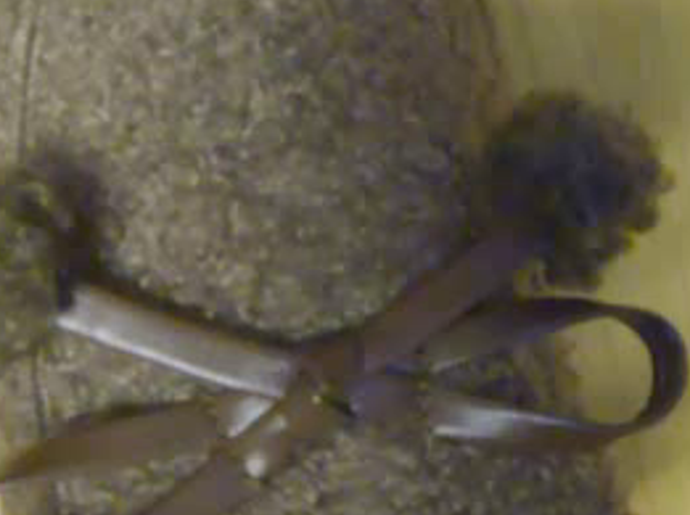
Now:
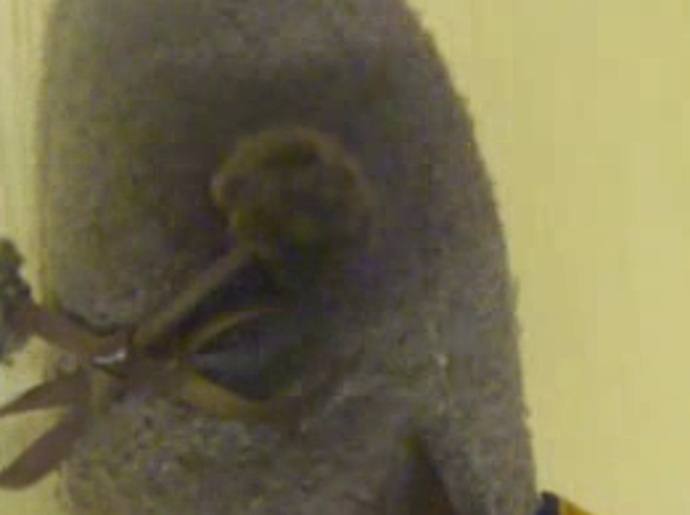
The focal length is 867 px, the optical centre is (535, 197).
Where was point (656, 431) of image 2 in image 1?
out of view
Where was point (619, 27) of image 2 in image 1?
out of view
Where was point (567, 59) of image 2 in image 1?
out of view
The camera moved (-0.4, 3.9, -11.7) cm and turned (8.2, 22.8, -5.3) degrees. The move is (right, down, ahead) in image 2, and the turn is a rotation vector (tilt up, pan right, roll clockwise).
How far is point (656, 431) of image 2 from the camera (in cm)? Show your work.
Same point in image 1: out of view, so can't triangulate
Depth by eye ≈ 35.9 cm
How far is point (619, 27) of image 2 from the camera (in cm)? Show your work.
Same point in image 1: out of view, so can't triangulate
Depth by eye ≈ 37.7 cm
